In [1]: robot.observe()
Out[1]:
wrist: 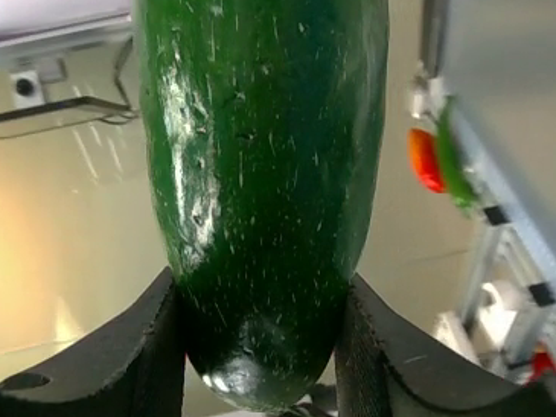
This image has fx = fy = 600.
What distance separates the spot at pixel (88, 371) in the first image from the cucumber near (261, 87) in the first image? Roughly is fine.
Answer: 5cm
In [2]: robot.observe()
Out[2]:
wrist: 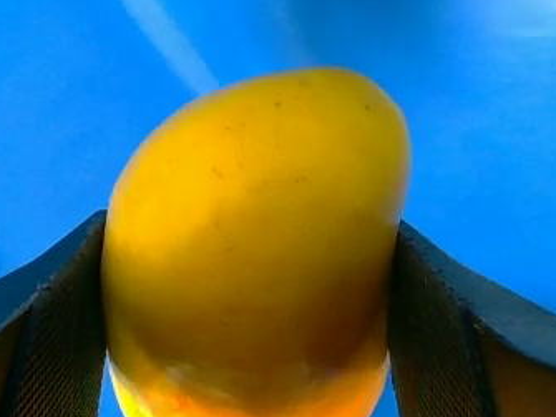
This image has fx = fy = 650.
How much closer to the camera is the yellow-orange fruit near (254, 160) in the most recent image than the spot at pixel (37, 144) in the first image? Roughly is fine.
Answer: 82cm
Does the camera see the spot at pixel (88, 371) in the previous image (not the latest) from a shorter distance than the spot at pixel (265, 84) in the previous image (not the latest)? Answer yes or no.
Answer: yes
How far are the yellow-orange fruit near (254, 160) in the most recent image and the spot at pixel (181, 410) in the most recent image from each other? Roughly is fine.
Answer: 5cm
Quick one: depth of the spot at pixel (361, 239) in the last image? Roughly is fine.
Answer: 12cm
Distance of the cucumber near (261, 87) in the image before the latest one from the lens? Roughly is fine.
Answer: 10cm
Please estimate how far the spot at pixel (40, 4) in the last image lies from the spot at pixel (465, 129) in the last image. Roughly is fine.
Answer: 14cm
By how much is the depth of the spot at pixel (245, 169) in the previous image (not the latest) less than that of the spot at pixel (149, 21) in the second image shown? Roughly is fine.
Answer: 11cm
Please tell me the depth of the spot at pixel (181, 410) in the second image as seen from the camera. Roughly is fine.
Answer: 12cm
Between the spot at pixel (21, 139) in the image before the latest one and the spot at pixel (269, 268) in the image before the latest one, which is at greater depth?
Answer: the spot at pixel (21, 139) in the image before the latest one
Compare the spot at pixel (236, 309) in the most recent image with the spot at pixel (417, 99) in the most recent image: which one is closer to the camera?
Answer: the spot at pixel (236, 309) in the most recent image
